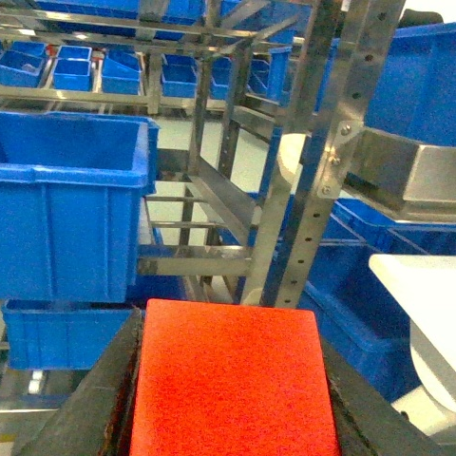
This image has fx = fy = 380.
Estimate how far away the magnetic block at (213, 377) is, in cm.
6.9
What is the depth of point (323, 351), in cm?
7.4
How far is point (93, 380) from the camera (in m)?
0.068
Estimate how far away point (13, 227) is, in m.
0.410
